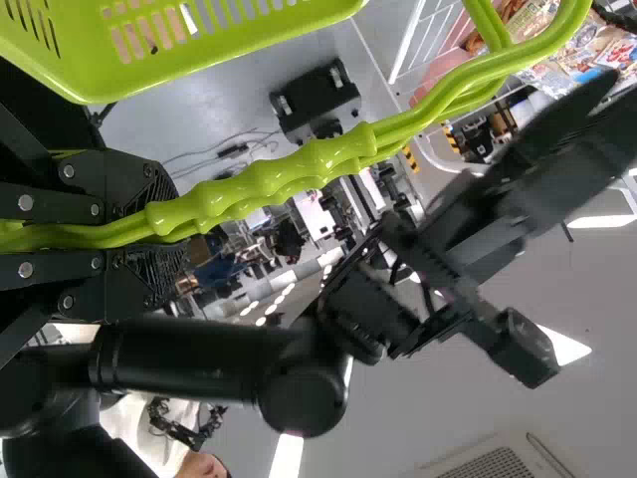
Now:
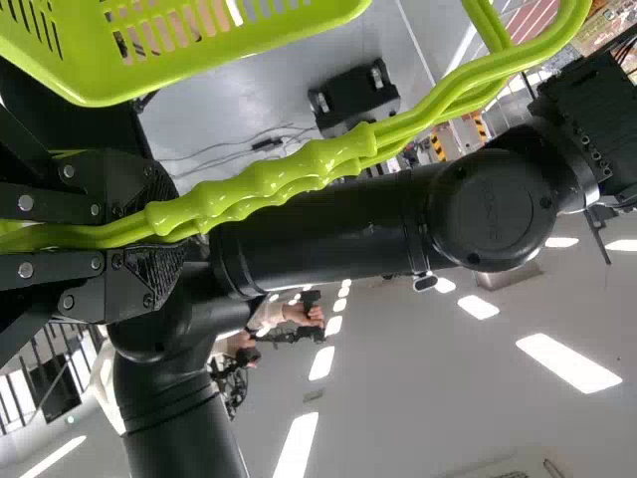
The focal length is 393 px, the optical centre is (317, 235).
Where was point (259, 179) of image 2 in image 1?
moved
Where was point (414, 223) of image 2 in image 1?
moved
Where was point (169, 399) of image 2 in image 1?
moved
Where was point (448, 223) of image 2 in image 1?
moved
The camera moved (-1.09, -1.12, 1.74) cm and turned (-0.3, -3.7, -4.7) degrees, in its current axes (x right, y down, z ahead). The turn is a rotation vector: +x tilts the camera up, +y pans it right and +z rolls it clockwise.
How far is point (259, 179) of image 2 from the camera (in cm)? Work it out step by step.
Same point in image 1: it moved, so can't triangulate
Estimated depth ≈ 15.2 cm
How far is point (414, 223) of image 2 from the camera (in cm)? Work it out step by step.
Same point in image 1: it moved, so can't triangulate
Estimated depth ≈ 26.2 cm
